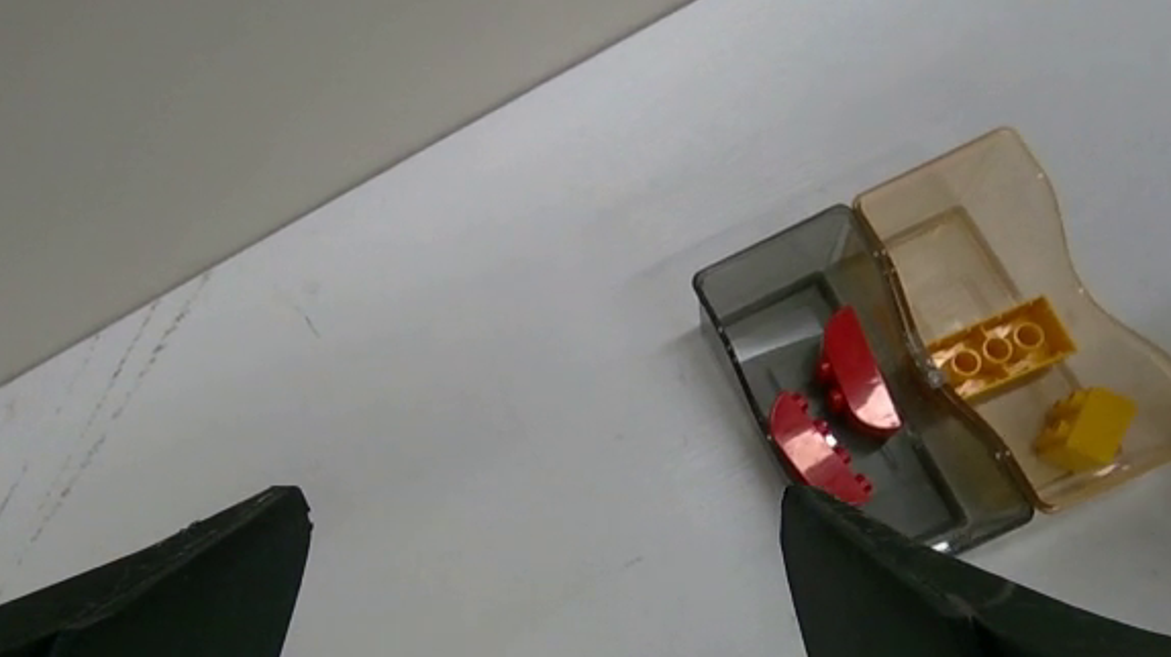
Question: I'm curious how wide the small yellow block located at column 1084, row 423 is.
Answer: ~3.6 cm.

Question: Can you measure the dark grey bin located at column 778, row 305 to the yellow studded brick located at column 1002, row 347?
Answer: ~10.9 cm.

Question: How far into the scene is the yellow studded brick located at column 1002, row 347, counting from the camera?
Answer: ~37.8 cm.

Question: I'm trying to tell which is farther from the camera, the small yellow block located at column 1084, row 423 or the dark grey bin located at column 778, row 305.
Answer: The dark grey bin.

